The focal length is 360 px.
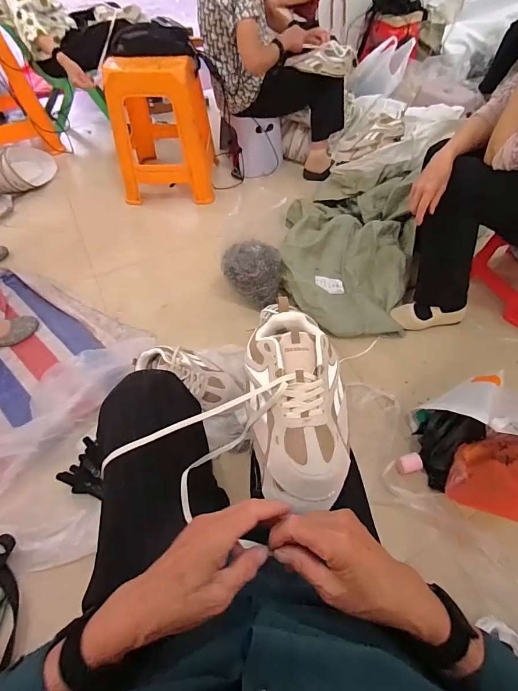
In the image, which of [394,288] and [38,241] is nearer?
[394,288]

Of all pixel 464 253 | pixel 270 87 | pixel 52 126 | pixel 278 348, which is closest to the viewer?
pixel 278 348

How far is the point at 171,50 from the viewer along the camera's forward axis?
1.30m

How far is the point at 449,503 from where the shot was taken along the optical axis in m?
0.87

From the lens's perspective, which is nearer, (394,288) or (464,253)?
(464,253)

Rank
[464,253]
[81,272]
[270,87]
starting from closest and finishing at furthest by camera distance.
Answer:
[464,253]
[81,272]
[270,87]

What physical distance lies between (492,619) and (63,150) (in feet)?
7.85

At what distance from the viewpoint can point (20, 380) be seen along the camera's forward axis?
1.08 m

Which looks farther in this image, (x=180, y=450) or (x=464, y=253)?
(x=464, y=253)

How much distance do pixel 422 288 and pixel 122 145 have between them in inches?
48.15

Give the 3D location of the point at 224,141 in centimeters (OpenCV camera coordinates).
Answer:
(-17.3, -102.0, 178.5)

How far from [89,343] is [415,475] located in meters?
1.01

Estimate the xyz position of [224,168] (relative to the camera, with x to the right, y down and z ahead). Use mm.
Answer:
(-168, -877, 1764)

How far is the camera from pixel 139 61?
1214 millimetres

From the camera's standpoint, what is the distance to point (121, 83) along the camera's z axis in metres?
1.25

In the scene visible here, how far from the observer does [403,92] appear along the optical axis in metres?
2.21

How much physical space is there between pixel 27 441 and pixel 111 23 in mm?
1957

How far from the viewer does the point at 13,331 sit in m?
1.17

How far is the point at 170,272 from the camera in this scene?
4.315 ft

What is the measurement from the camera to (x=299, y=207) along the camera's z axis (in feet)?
4.61

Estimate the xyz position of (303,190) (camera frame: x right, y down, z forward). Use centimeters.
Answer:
(20.4, -70.9, 163.2)

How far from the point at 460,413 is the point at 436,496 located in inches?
8.42

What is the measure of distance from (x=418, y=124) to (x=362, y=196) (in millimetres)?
343
